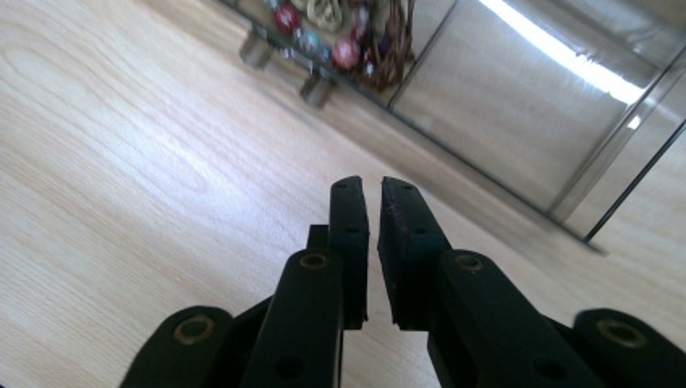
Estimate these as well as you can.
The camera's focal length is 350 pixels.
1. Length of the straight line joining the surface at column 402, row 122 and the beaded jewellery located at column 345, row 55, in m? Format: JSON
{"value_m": 0.032}
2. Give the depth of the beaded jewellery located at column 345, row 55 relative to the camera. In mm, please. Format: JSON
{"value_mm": 121}
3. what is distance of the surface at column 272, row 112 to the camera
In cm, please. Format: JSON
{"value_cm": 13.8}
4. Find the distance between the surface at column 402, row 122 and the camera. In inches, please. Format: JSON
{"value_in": 5.2}
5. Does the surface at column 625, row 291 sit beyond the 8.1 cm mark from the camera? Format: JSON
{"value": true}
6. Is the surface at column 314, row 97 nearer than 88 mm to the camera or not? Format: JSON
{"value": false}
